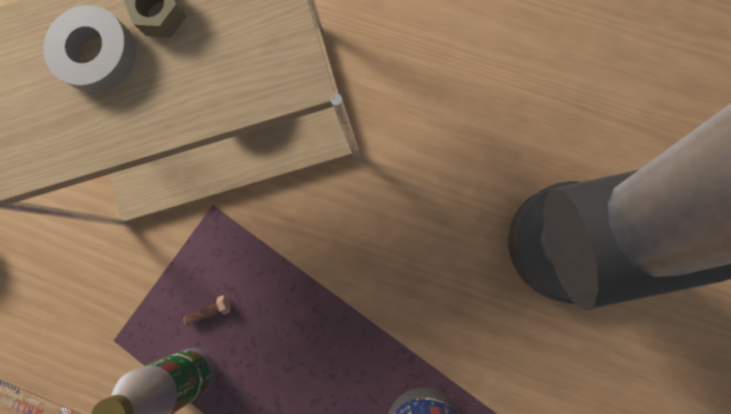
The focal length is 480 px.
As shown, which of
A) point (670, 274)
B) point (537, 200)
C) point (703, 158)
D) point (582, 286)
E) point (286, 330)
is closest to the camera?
point (703, 158)

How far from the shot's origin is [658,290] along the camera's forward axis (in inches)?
14.65

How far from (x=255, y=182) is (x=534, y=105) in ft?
1.155

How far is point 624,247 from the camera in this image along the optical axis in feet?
1.133

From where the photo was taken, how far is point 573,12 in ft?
1.962

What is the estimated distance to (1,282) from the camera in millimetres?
604

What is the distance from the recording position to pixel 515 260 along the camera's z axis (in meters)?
0.543

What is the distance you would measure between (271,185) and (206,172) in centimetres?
8.0

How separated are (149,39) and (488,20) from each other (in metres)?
0.400

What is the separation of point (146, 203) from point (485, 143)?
1.381 feet

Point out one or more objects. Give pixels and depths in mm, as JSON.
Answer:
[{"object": "bolt", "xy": [209, 310], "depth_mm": 569}, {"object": "nut", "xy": [158, 22], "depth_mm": 390}]

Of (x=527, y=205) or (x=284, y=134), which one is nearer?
(x=527, y=205)

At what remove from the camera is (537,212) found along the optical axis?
537 mm

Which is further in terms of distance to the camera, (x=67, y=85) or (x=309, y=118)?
(x=309, y=118)

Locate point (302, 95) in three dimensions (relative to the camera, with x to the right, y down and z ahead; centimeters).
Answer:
(-5.2, -9.2, 39.6)

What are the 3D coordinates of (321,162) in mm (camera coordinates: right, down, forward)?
(-54, -54, 581)

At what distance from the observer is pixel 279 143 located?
1.924 ft

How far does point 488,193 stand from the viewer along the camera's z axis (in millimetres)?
578
